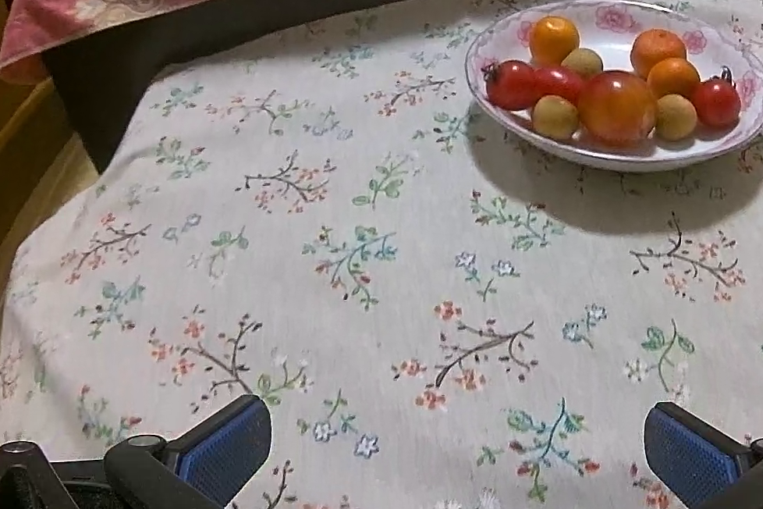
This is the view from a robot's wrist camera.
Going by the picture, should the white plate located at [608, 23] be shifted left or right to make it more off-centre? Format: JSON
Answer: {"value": "right"}
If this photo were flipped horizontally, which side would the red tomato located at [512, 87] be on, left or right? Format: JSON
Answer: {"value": "left"}
